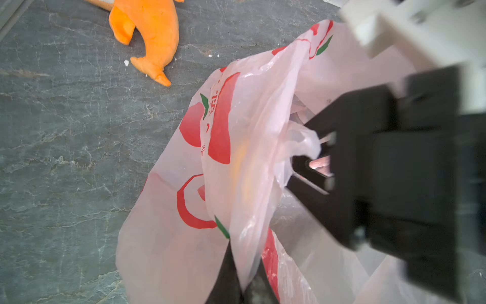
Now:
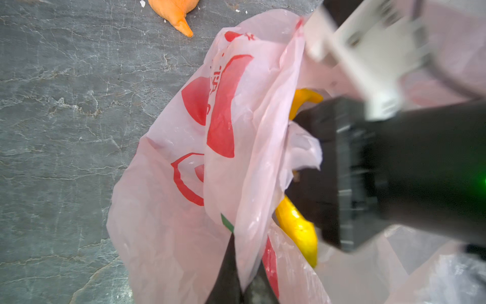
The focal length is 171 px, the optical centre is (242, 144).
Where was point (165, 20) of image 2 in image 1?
[146, 74]
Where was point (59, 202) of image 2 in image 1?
[62, 247]
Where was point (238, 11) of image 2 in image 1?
[210, 56]
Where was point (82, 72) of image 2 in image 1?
[77, 131]
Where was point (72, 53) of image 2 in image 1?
[68, 116]
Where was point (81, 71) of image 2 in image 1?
[76, 131]
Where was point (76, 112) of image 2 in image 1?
[74, 166]
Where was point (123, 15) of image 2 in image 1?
[110, 76]
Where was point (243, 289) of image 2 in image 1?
on the gripper
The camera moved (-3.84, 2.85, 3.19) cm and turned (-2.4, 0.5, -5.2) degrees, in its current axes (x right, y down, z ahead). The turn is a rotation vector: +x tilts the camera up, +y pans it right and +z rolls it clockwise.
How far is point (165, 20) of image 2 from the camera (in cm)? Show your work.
Same point in image 1: (146, 74)
Lens distortion: small, but non-square pixels can throw off triangulation
Depth by eye ≈ 22.4 cm
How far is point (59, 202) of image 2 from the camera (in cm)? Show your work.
Same point in image 1: (62, 247)
Lens distortion: small, but non-square pixels can throw off triangulation
Depth by eye ≈ 15.2 cm
